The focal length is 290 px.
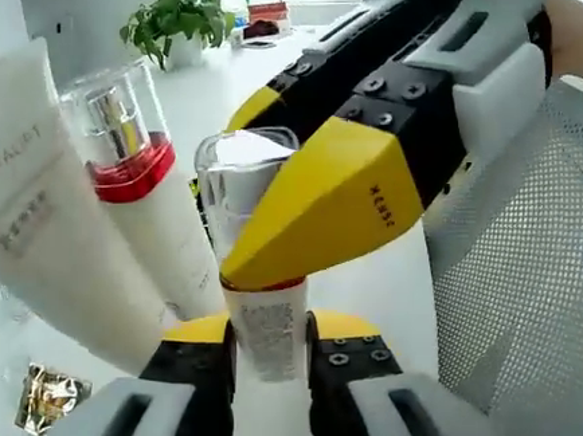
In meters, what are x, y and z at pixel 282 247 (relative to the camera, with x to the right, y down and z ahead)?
(-0.002, 0.006, 0.059)

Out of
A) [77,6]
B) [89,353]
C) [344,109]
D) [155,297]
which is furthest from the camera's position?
[77,6]

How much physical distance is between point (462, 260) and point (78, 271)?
23.9 cm

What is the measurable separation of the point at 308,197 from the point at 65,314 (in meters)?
0.085

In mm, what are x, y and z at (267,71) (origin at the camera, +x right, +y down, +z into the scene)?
(-54, -361, 635)

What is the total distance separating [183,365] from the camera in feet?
0.233

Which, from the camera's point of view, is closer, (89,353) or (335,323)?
(335,323)

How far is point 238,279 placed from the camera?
65 mm

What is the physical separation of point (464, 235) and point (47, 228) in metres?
0.253

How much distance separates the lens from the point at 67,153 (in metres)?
0.067

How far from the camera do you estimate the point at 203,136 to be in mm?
386

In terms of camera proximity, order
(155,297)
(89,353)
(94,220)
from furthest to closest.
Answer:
1. (89,353)
2. (155,297)
3. (94,220)

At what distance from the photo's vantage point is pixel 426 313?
0.576ft

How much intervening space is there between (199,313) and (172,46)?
87.3 cm

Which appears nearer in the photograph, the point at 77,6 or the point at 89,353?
the point at 89,353

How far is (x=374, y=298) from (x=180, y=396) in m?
0.159

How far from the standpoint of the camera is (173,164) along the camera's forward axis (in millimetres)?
114

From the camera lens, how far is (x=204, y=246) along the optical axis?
0.494ft

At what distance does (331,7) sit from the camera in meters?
1.715

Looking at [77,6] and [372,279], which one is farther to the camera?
[77,6]

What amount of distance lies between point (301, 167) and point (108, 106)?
7.5cm

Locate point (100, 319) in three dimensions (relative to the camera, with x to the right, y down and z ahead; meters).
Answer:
(-0.067, 0.040, 0.081)

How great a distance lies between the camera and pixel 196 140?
0.379 meters
